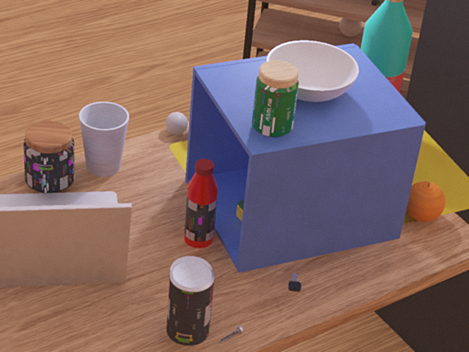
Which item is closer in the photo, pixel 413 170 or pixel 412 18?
pixel 413 170

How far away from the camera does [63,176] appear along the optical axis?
197.6cm

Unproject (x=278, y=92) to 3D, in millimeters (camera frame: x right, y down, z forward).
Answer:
(67, -125, 1708)

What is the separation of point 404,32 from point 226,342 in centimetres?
68.0

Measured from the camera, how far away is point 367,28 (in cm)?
207.3

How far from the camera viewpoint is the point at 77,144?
339.6 cm

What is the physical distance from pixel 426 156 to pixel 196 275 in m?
0.68

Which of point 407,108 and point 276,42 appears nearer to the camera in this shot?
point 407,108

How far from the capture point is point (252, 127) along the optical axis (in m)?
1.78

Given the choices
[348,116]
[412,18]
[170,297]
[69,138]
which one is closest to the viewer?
[170,297]

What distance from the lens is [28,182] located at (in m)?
1.99

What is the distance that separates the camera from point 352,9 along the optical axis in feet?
9.80

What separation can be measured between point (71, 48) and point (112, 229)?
86.89 inches

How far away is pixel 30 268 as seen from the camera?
1761 mm

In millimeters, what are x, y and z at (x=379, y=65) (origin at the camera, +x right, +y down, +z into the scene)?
(265, -202, 2084)

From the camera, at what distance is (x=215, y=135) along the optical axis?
6.582 ft

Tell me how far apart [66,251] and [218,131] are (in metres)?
0.40

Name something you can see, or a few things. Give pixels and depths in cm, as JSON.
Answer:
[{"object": "jar", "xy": [275, 98], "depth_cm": 171.5}]
